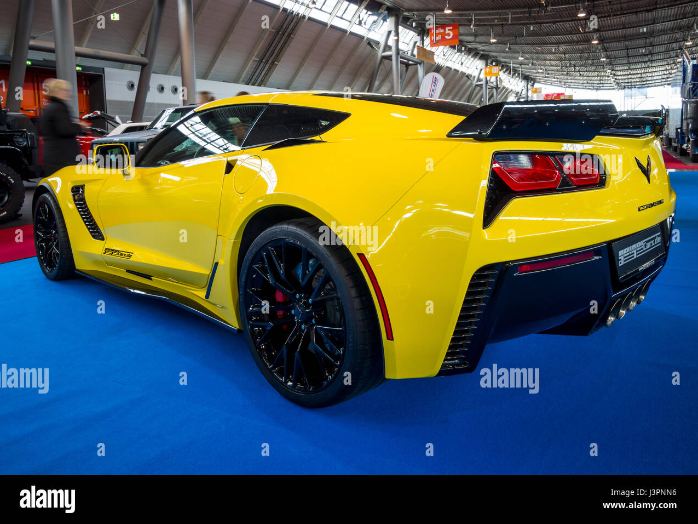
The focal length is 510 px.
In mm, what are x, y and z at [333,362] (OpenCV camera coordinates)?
(-56, 356, 1792)

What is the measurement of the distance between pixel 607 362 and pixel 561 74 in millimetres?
51956

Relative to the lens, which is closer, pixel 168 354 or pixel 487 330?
pixel 487 330

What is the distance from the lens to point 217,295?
7.37 feet

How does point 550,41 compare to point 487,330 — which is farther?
point 550,41

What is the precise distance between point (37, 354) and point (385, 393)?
1.72 meters

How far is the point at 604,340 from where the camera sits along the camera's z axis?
2484mm

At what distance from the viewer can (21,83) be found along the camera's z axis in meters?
11.6

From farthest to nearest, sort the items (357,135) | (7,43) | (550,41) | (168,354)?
(550,41) > (7,43) > (168,354) > (357,135)

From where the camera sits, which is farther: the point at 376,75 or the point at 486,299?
the point at 376,75

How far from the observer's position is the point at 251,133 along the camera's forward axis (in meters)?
2.23

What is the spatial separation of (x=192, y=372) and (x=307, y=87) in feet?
81.2

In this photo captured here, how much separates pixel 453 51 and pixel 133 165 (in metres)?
34.2

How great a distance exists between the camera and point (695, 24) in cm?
2783

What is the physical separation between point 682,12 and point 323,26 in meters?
18.0

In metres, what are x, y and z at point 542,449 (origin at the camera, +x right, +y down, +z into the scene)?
(0.63, 0.61, 1.65)

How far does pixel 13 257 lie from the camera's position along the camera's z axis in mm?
4686

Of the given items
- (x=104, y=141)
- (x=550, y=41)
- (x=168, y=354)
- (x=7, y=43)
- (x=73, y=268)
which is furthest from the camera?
(x=550, y=41)

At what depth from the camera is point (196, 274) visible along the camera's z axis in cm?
234

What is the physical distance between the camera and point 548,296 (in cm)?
156

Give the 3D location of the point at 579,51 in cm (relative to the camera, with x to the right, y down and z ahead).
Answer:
(1582, -1441, 3472)

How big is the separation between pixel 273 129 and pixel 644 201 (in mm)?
1470

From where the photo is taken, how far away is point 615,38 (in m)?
30.4
